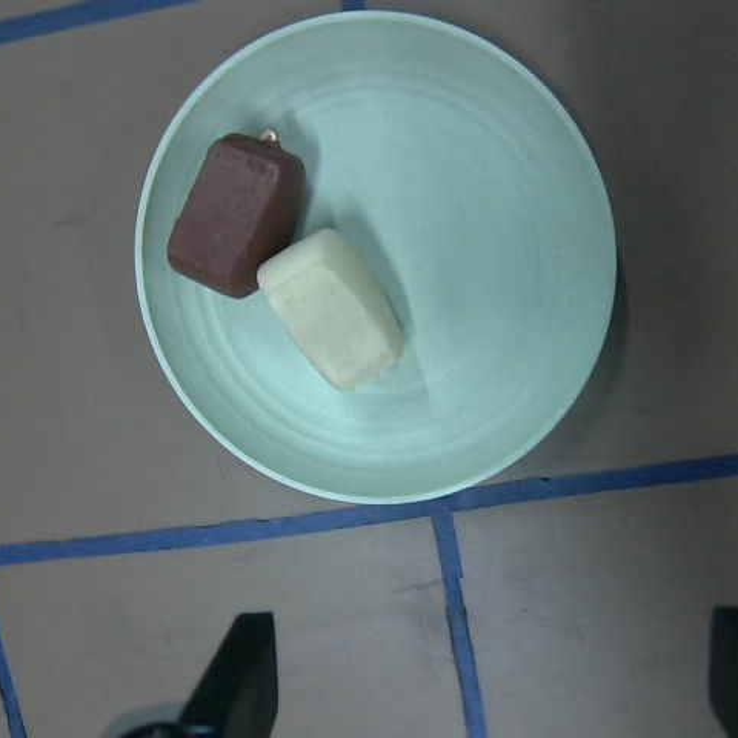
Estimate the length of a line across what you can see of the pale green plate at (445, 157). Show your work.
True span ~ 19.8 cm
Opposite edges: (136, 257), (614, 257)
Span in pixels = 614 - 136 = 478 px
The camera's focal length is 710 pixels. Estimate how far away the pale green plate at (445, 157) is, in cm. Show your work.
Depth = focal length * true span / span in pixels = 710 * 19.8 / 478 = 29.4 cm
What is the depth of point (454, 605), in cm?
34.0
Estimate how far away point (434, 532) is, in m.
0.335
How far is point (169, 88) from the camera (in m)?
0.312
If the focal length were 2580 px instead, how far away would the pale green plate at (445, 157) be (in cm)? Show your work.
Depth = focal length * true span / span in pixels = 2580 * 19.8 / 478 = 106.9 cm
